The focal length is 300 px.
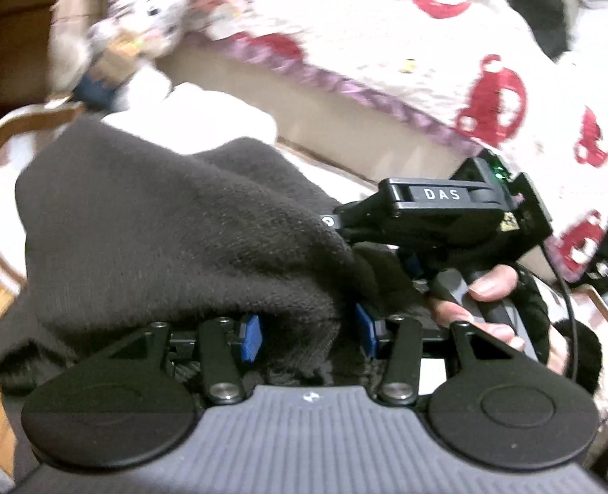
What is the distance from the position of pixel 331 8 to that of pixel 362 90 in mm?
218

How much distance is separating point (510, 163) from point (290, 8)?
2.146 feet

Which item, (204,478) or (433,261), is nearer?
(204,478)

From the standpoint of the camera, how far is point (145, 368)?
2.53 inches

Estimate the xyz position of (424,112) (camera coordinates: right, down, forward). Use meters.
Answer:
(0.275, -0.308, 0.586)

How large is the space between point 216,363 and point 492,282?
0.553 ft

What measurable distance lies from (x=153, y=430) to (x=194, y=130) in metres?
0.53

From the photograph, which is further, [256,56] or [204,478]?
[256,56]

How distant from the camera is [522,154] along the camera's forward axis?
1.862 feet

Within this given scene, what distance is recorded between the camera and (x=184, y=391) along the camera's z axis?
2.31 inches

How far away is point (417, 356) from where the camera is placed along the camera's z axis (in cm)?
7.6

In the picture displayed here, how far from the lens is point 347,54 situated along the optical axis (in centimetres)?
55.0

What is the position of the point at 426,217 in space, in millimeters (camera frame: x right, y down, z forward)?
(56, -13, 127)

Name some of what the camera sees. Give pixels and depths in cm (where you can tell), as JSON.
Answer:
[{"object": "bed", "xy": [444, 63], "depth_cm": 51.8}, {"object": "garment", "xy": [179, 229]}]

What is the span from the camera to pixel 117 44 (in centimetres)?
41.4

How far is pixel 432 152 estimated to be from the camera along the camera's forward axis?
0.64 m

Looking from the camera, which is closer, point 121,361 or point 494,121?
point 121,361

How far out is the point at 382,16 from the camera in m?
0.49
